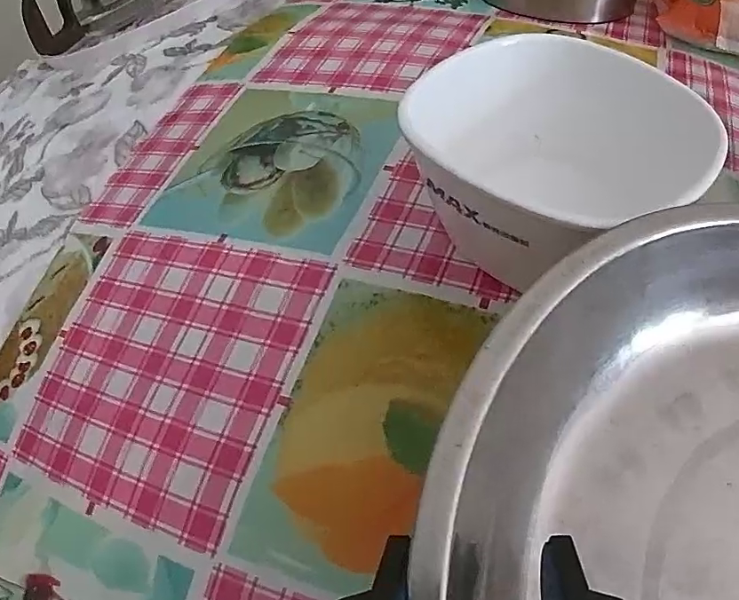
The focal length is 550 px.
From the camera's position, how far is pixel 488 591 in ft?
0.350

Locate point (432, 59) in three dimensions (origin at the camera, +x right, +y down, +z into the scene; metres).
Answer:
(0.032, -0.150, 0.314)

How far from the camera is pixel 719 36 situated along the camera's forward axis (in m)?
0.291

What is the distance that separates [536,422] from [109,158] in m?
0.308

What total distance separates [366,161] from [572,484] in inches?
7.43

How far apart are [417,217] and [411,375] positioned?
7.7 centimetres

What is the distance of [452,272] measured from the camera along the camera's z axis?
0.219 metres

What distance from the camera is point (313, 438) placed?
0.613 ft

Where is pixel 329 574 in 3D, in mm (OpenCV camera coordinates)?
(-15, 86, 159)

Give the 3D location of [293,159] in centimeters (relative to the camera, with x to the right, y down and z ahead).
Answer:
(-4.1, -7.3, 27.5)

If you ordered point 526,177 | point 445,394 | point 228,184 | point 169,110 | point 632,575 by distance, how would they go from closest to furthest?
point 632,575 < point 445,394 < point 526,177 < point 228,184 < point 169,110

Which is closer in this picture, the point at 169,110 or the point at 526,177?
the point at 526,177

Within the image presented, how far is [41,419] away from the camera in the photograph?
0.700 feet

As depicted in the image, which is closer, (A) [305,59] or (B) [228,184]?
(B) [228,184]

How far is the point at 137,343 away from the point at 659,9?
40.0cm

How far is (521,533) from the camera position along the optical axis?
12.1cm

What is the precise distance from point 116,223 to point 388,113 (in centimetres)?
15.6

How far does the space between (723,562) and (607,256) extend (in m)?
0.090

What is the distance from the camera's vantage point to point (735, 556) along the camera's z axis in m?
0.111

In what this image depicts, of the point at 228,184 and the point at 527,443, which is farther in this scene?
the point at 228,184

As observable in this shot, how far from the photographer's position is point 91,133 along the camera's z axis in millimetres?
341

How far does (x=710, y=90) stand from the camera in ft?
0.918

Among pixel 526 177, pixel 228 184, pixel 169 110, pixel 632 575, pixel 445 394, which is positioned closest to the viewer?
pixel 632 575
